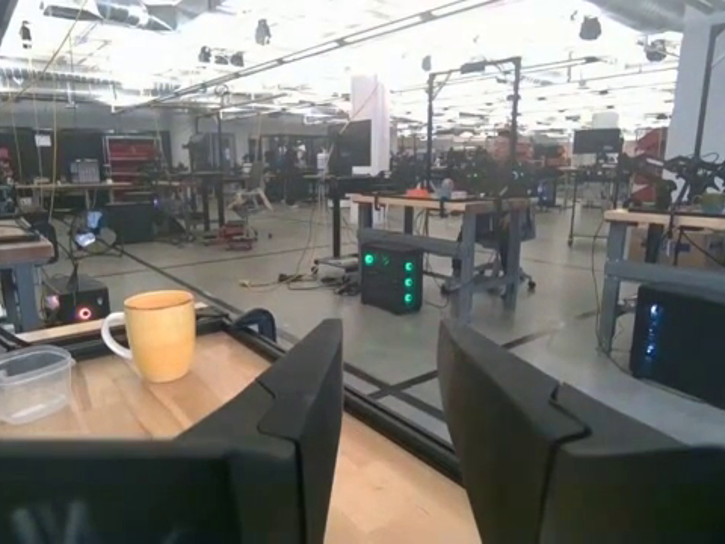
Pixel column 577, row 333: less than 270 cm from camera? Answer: nope
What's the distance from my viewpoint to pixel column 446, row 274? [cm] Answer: 410.3
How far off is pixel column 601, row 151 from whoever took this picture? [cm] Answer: 426.3
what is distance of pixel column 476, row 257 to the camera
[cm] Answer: 397.9
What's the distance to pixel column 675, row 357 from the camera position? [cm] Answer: 266.0
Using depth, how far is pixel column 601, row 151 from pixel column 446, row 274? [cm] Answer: 172.2
